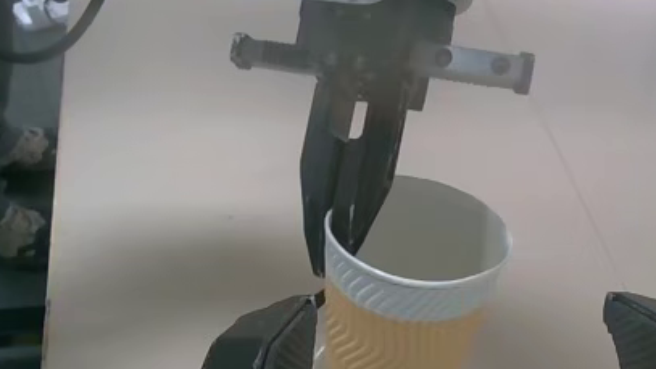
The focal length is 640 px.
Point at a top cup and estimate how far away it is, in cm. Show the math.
Position in the image: (406, 300)
Edges: (328, 300), (487, 300)
Size in pixels = 487 - 328 = 159 px
True size ≈ 5.8 cm
Distance from the camera = focal length * true size / size in pixels = 640 * 5.8 / 159 = 23.3 cm
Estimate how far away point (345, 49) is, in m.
0.202
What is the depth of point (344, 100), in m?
0.217
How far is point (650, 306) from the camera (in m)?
0.090
